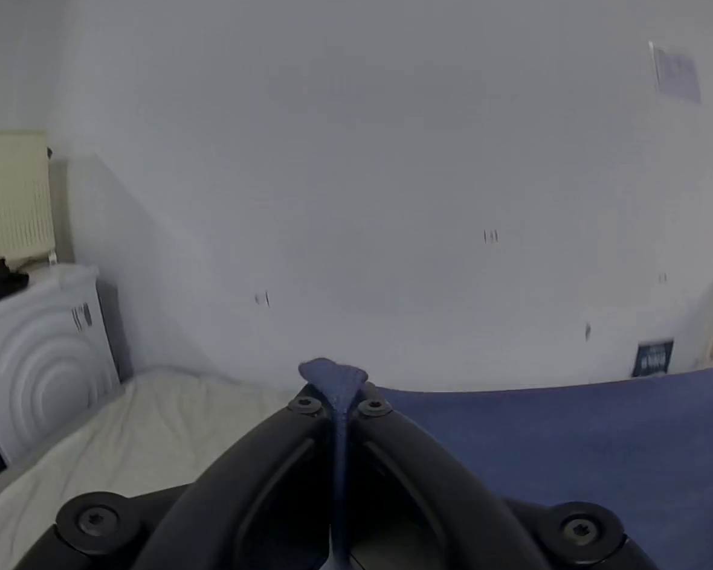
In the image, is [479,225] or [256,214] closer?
[479,225]

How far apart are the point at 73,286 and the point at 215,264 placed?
50.0 centimetres

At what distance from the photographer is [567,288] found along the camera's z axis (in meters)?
0.87

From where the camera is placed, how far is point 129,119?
908 mm

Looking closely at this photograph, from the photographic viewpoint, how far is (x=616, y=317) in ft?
2.85

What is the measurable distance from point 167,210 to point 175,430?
2.198 feet

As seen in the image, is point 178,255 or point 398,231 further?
point 178,255

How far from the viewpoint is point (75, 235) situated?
1.09 m

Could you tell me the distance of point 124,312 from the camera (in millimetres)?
1142

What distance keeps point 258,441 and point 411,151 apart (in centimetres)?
85.3

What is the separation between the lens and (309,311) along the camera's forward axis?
3.278 ft

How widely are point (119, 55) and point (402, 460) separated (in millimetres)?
1418

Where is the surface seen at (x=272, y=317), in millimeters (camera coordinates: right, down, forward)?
(-252, 104, 1026)

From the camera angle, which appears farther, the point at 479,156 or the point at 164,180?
the point at 164,180

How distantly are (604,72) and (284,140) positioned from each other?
3.088 feet

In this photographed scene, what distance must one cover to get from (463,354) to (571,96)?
0.79 m

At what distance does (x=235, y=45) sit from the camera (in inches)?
31.05

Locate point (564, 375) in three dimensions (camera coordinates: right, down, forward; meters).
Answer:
(0.648, 0.306, 0.944)

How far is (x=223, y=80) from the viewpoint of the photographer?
0.83 m

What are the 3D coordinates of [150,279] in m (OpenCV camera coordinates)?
(-0.722, 0.001, 1.073)

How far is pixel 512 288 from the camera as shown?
893 millimetres
